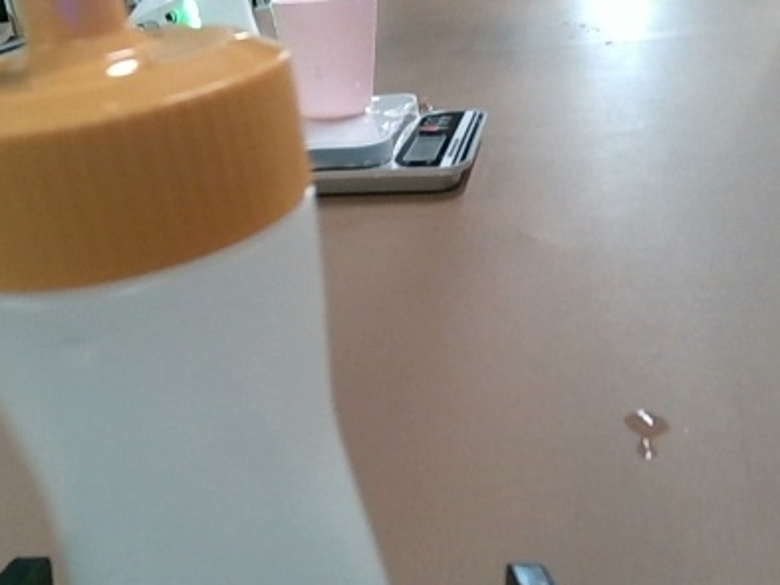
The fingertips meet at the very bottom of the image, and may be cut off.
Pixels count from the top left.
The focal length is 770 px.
Please report the left/right offset of the pink cup located at <326, 50> from the gripper. I need it in cm. Positive means right.
Answer:
+0.8
Please report the left/right offset of the sauce bottle located at <173, 415> from the gripper. I need it in cm. Positive means right.
Answer:
-1.0
What is the depth gap between the gripper fingertips and the pink cup located at <326, 50>, along the approach direction only (cm)?
Answer:
39.0
